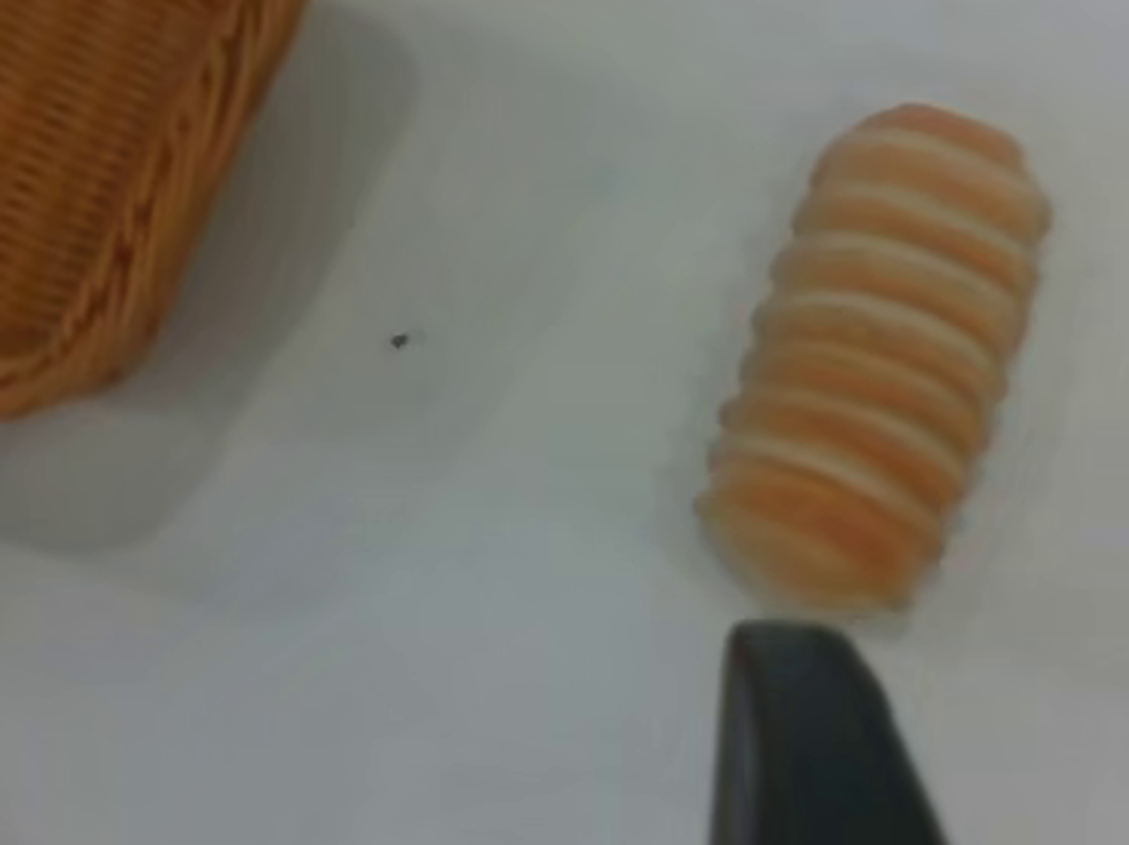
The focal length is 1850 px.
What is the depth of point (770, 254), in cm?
53.3
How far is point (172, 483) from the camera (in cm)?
52.5
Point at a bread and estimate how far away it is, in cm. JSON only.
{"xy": [907, 276], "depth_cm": 47.9}
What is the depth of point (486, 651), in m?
0.482
